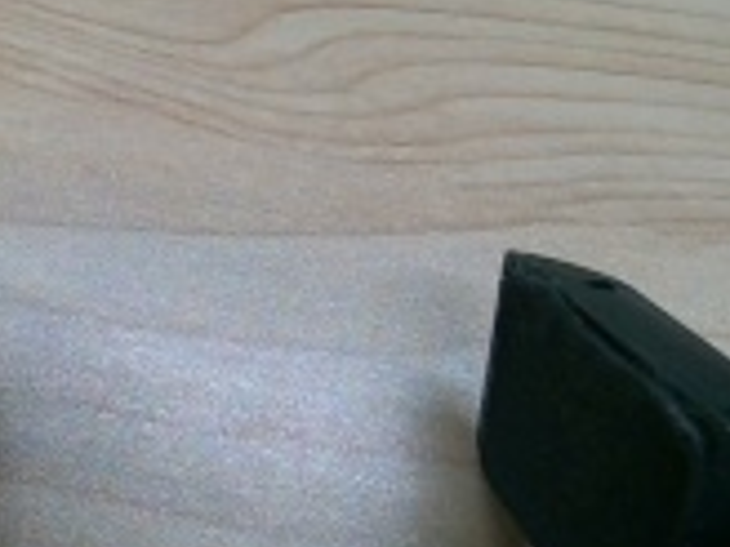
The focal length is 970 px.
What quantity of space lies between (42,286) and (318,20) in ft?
0.188

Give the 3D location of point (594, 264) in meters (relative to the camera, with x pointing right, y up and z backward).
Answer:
(0.027, 0.001, -0.128)

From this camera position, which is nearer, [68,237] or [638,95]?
[68,237]

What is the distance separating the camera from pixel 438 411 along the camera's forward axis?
0.113 meters

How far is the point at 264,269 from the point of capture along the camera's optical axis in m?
0.118

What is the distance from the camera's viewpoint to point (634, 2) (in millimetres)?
153

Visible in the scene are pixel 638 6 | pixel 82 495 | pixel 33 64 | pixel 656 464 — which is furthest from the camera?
pixel 638 6

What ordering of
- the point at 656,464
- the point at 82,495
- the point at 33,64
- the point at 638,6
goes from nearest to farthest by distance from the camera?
the point at 656,464 → the point at 82,495 → the point at 33,64 → the point at 638,6

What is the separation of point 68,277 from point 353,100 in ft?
0.153

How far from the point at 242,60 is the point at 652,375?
0.078m

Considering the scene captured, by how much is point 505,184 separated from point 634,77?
1.10 inches

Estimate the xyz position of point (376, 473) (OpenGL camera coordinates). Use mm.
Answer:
(1, -22, -108)

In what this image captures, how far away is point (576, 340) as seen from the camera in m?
0.084

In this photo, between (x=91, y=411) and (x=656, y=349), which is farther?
(x=91, y=411)

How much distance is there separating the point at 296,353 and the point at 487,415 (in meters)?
0.022

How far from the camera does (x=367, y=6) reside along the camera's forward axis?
0.471ft

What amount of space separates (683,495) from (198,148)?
0.075 meters

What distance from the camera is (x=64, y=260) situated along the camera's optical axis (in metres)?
0.113

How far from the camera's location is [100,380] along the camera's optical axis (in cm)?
10.7

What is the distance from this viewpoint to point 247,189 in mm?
124

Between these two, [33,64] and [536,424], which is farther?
[33,64]

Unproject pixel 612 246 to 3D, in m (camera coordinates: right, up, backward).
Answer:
(0.030, 0.003, -0.130)

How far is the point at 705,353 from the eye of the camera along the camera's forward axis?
0.265 ft
